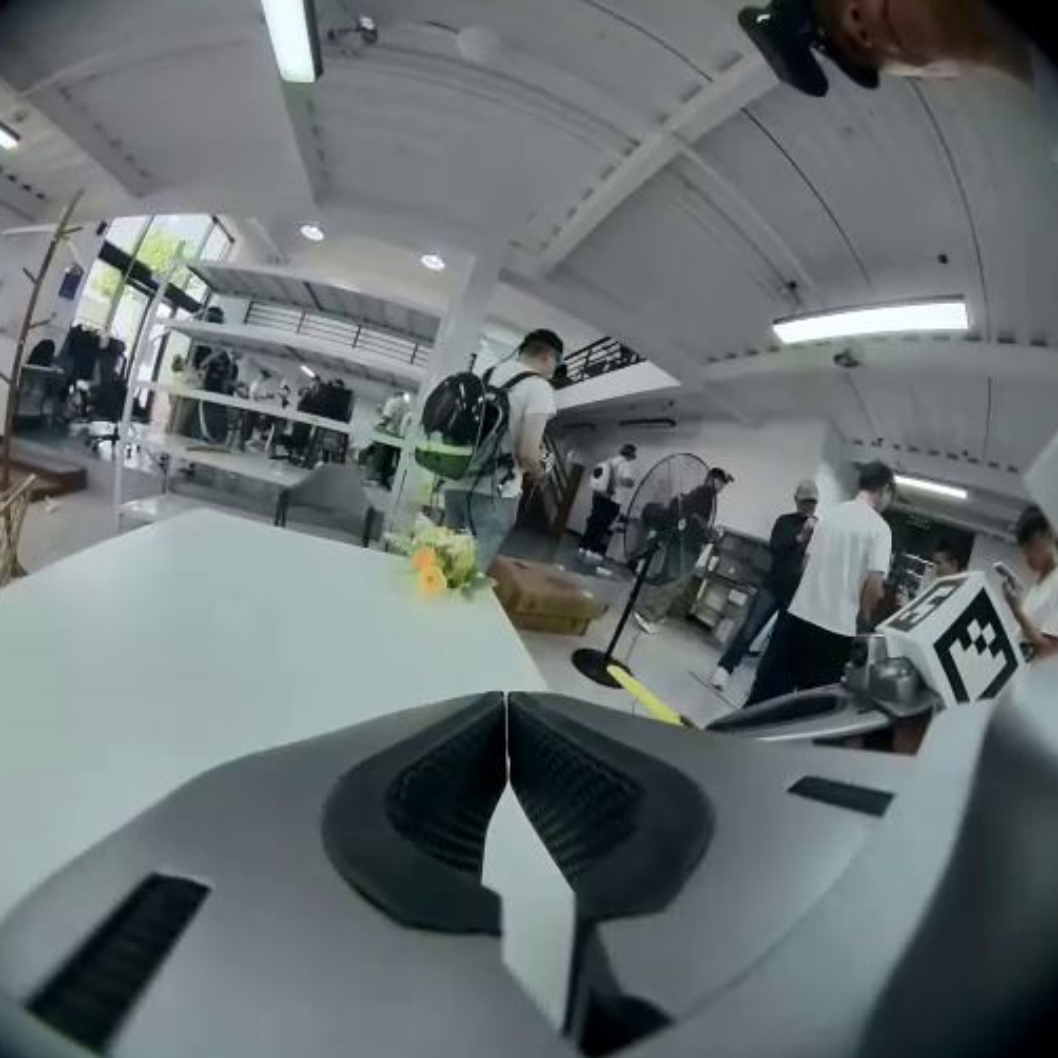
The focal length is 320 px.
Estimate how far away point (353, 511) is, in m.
1.70
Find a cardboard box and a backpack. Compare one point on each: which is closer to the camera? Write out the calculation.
Cardboard box: pixel (542, 591), depth ≈ 217.9 cm
Backpack: pixel (466, 412), depth ≈ 110.4 cm
Compare the depths: 110.4 < 217.9
Answer: backpack
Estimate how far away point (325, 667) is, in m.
0.26
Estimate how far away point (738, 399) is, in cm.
318.3
